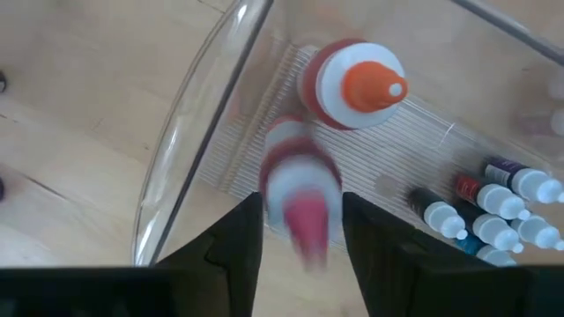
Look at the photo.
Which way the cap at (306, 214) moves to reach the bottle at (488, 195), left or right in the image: right.
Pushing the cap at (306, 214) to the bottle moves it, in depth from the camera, farther
